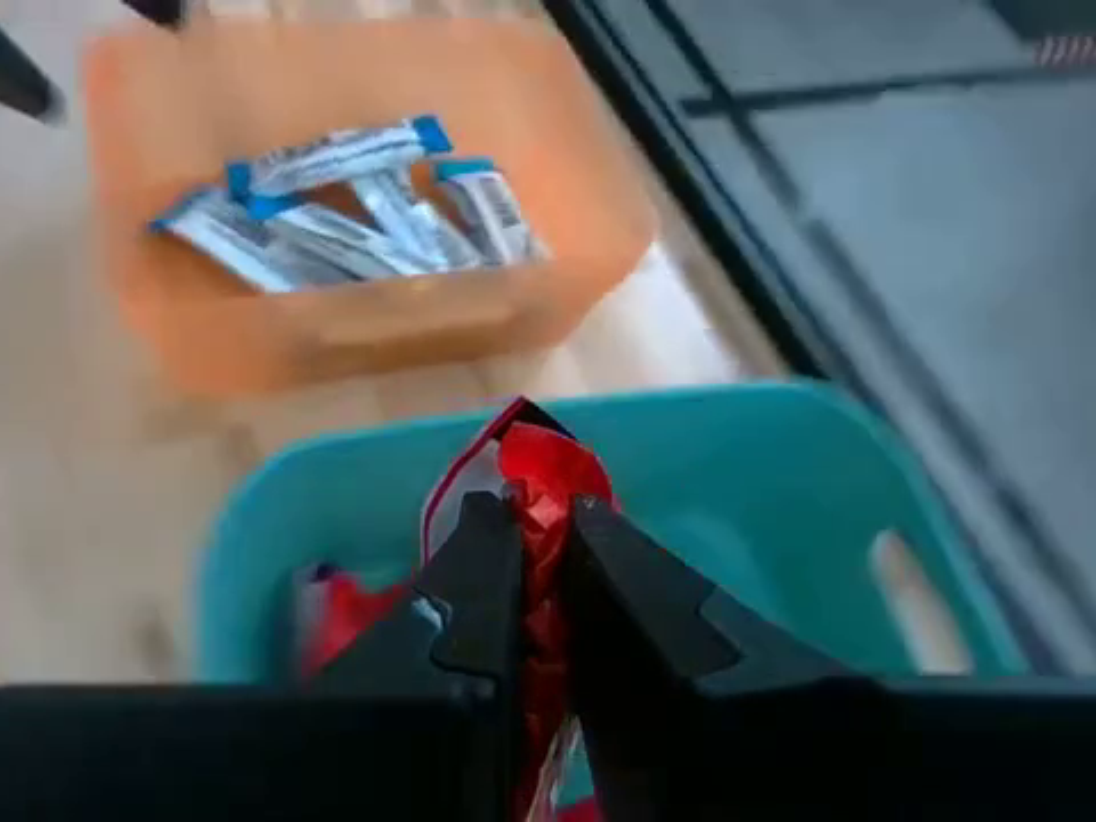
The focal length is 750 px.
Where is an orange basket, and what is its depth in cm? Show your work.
Pixel: (227, 92)
Edges: (99, 223), (624, 153)
Span in pixels = √((624 − 99)² + (223 − 153)²) = 530 px
Actual span ≈ 18.9 cm
Distance from the camera = focal length × actual span ÷ span in pixels = 750 × 18.9 ÷ 530 = 26.7 cm
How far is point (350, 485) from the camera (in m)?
0.205
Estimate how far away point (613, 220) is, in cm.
28.6
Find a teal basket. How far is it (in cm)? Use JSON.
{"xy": [766, 478], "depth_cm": 26.0}
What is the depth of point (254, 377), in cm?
26.4
